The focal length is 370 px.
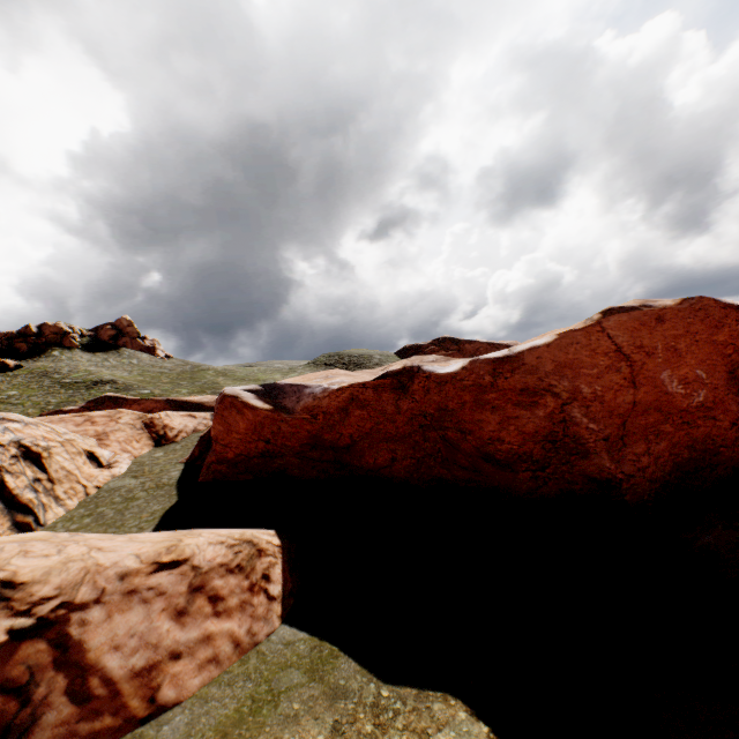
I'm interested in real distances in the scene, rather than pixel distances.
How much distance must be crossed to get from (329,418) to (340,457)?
277 cm

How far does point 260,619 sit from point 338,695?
3327 mm

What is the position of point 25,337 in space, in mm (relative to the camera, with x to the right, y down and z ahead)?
(-54852, -5070, 59000)

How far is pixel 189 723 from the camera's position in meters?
8.57

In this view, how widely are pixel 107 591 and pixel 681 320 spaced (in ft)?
73.6

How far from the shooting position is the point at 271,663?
9984 mm

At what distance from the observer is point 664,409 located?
50.2 ft

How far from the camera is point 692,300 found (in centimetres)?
1576

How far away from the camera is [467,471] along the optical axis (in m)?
18.2

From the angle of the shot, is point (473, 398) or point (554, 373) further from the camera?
point (473, 398)

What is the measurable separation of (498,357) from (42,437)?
81.1 feet

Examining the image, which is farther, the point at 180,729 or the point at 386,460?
the point at 386,460

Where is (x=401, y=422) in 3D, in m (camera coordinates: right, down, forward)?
(1.56, 2.58, 18.12)

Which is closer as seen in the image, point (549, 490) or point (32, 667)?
point (32, 667)

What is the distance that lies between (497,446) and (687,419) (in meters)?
7.85

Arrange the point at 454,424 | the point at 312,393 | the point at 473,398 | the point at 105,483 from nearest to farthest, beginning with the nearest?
1. the point at 473,398
2. the point at 454,424
3. the point at 312,393
4. the point at 105,483

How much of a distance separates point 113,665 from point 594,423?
56.7ft

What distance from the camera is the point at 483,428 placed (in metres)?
16.2

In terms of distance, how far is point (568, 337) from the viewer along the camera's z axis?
49.3 feet

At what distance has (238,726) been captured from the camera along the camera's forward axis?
8.43 metres

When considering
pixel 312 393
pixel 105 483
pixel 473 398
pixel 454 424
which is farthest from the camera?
pixel 105 483

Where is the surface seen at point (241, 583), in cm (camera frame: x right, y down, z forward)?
(-402, 675, 1165)

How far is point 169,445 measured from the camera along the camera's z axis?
29266mm
